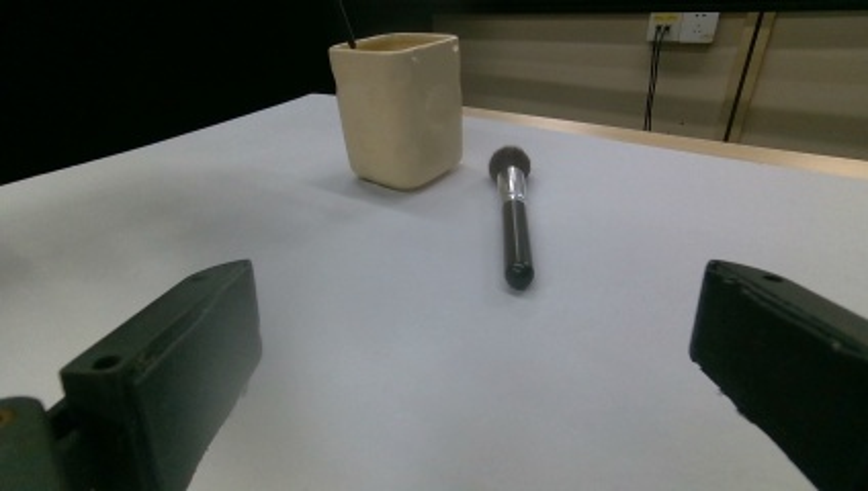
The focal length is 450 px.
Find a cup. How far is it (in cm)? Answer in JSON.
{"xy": [398, 109], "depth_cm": 32.2}
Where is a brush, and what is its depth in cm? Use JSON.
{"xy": [514, 219], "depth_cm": 28.0}
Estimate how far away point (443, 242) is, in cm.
29.6
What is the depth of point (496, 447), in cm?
16.9
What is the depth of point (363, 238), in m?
0.309
